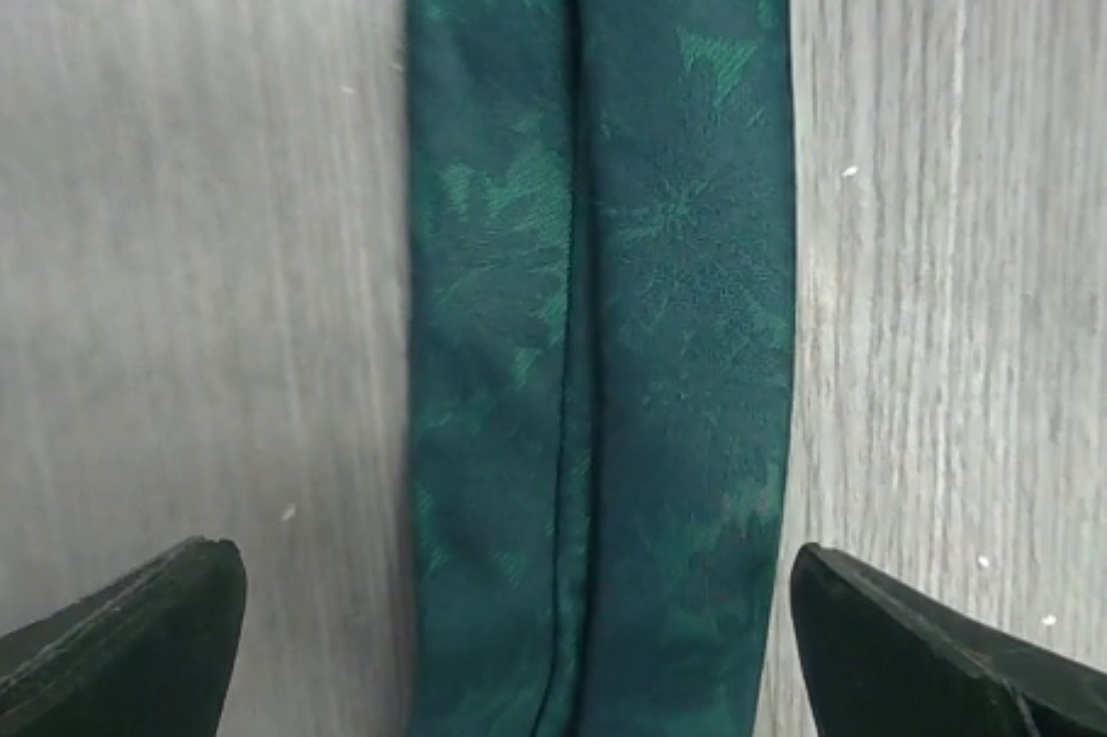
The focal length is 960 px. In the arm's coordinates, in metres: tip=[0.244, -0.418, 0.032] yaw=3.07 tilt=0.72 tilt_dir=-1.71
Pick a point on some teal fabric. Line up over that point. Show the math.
Teal fabric: at (602, 130)
Spot straight below the gripper: (512, 549)
Gap right in the image: about 0.013 m
Gap up in the image: about 0.067 m
Image right, in the arm's axes = (cos(yaw), sin(yaw)) = (cos(3.07), sin(3.07)) = (-0.997, 0.072)
Image up, in the arm's axes = (-sin(yaw), cos(yaw)) = (-0.072, -0.997)
Move = gap right * image right + gap up * image up = 0.013 * (-0.997, 0.072) + 0.067 * (-0.072, -0.997) = (-0.018, -0.066) m
New position = tip + move = (0.244, -0.418) + (-0.018, -0.066) = (0.226, -0.484) m
Distance to move = sqrt((-0.018)^2 + (-0.066)^2) = 0.068 m
Lined up already (within 0.02 m)? 0.068 >= 0.02, so no
